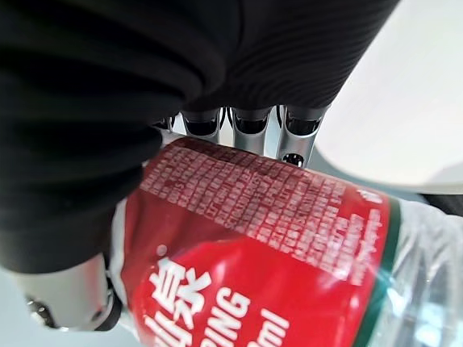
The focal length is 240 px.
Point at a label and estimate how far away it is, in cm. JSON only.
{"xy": [255, 256], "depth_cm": 7.4}
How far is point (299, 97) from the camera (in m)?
0.075
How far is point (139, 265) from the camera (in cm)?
7.9
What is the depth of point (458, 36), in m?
0.194
